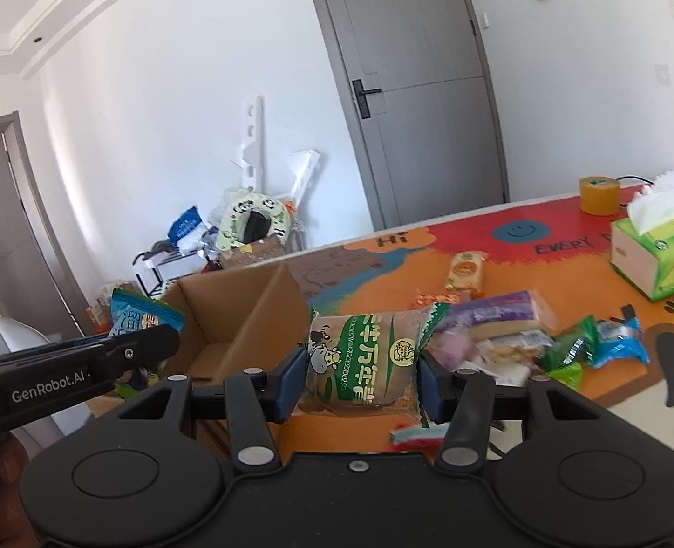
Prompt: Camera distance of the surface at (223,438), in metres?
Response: ~0.20 m

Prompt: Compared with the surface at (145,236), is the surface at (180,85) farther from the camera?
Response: no

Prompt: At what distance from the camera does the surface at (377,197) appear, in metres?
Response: ~1.96 m

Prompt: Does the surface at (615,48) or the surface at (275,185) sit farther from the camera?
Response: the surface at (275,185)

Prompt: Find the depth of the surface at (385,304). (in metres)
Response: ~0.42 m

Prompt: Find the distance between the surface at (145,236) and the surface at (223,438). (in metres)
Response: ~2.37 m

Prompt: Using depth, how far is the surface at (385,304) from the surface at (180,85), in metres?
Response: ~2.00 m

